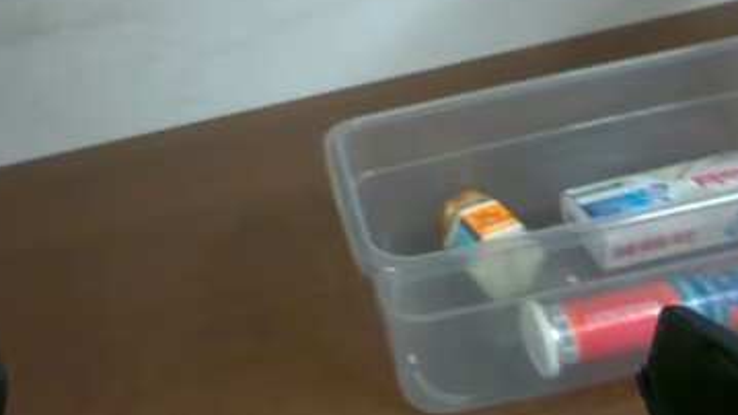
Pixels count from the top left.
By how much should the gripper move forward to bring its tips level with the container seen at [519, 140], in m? About 0.266 m.
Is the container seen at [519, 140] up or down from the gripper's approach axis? Down.
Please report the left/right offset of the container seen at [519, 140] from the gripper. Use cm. Right by 10.7 cm.
